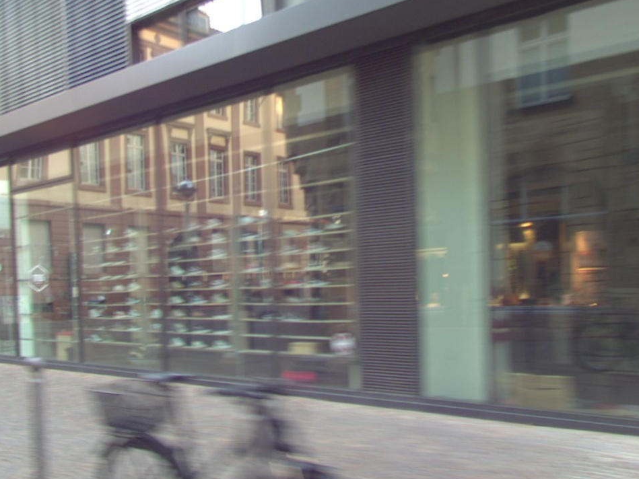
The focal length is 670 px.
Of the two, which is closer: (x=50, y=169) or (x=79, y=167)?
(x=79, y=167)

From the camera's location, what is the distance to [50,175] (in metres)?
11.6

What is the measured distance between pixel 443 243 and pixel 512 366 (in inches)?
58.2

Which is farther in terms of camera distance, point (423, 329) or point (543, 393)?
point (423, 329)

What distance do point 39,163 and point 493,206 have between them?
856cm

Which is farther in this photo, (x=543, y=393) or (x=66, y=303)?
(x=66, y=303)

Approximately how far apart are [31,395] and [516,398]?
604 centimetres

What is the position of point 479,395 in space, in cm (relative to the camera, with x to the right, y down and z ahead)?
(163, 156, 698)

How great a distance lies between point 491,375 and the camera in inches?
269

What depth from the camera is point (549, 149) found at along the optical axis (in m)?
9.65

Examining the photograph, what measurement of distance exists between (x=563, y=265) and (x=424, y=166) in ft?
22.3

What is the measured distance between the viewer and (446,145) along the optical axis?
725 cm

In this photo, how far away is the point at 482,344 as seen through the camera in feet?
22.8

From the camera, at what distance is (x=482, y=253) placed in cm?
702

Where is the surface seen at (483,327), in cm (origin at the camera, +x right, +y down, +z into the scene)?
(165, 88, 700)

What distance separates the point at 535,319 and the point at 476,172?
1.58m

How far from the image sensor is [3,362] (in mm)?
11831

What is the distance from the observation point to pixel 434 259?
7.28 m

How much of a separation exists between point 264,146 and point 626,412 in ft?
15.3

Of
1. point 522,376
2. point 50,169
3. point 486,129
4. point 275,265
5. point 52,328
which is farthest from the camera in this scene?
point 52,328

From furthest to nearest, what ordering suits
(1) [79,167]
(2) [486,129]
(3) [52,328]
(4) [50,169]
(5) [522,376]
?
1. (3) [52,328]
2. (4) [50,169]
3. (1) [79,167]
4. (2) [486,129]
5. (5) [522,376]

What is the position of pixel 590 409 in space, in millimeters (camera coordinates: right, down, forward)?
(2421, 1497, 6243)

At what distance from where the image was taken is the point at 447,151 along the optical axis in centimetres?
731
